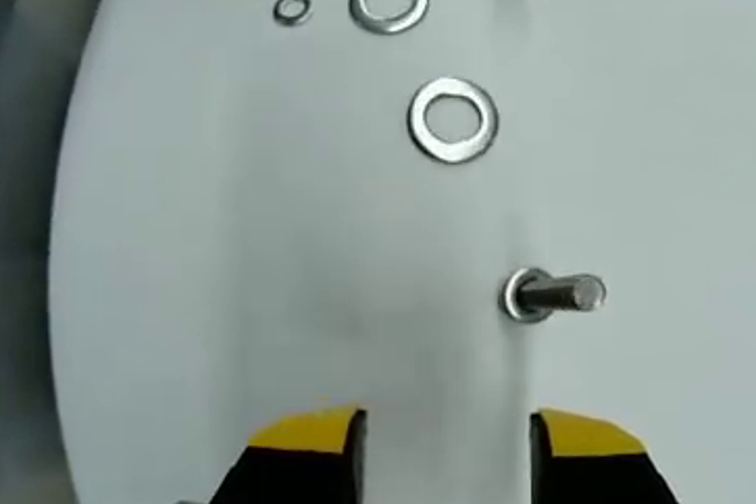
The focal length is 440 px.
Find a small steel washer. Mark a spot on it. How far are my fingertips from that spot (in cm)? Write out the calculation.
Where the fingertips would meet: at (443, 424), depth ≈ 12.5 cm
Small steel washer: at (440, 88), depth ≈ 17.2 cm
Ahead = object depth − fingertip depth = 17.2 − 12.5 = 4.7 cm
Right of the fingertips ≈ 0.0 cm
Down from the fingertips ≈ -11.6 cm
Distance = √(ahead² + right² + down²) = √(4.7² + 0.0² + (-11.6)²) = 12.5 cm
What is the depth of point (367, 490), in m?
0.143
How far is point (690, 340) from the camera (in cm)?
16.1
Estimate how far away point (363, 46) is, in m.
0.176
